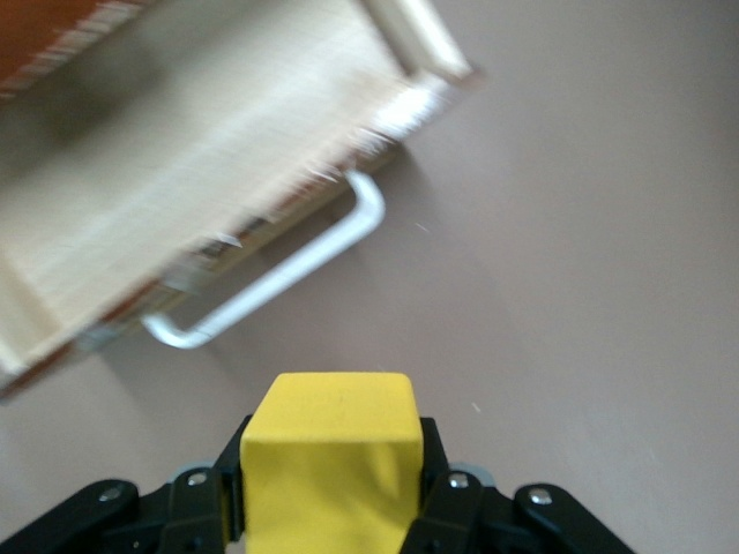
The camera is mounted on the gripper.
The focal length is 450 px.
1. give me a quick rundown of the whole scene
A black two-fingered gripper at the bottom has a yellow block between its fingers, over a plain greyish-brown surface. At upper left there's an open, empty-looking wooden drawer with a pale bar handle on its front, blurred by motion. A reddish-brown surface shows in the top left corner.
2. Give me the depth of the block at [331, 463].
12.1 cm
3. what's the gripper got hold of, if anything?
a yellow block
